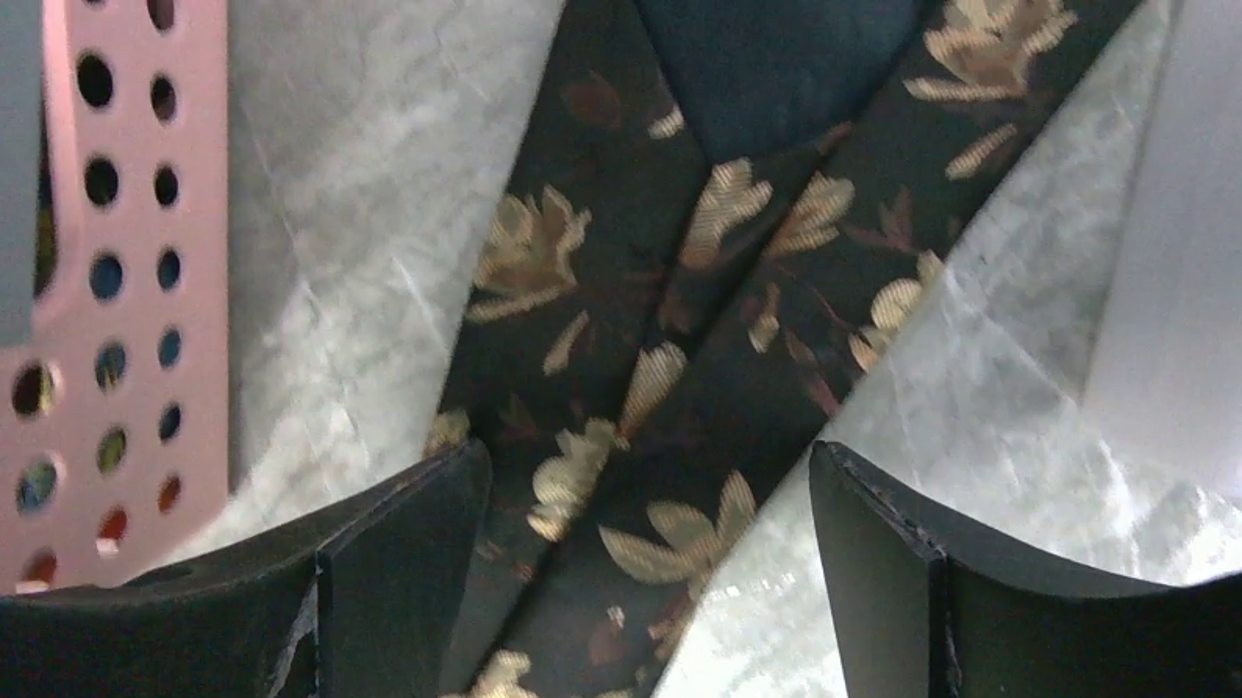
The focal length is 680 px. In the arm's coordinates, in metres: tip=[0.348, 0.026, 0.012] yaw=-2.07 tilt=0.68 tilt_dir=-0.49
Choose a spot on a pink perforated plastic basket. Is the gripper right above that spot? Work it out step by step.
Pink perforated plastic basket: pixel (113, 452)
Where the gripper would land: (648, 455)
Offset right in the picture ≈ -0.091 m
Offset up in the picture ≈ 0.012 m
Picture right, in the arm's axes = (cos(yaw), sin(yaw)) = (cos(-2.07), sin(-2.07)) = (-0.479, -0.878)
Picture up, in the arm's axes = (-sin(yaw), cos(yaw)) = (0.878, -0.479)
Move = offset right × picture right + offset up × picture up = -0.091 × (-0.479, -0.878) + 0.012 × (0.878, -0.479) = (0.054, 0.074) m
Goal = tip + move = (0.348, 0.026) + (0.054, 0.074) = (0.402, 0.100) m
Distance to move = √(0.054² + 0.074²) = 0.092 m
Lined up (within 0.02 m)? 0.092 ≥ 0.02, so no
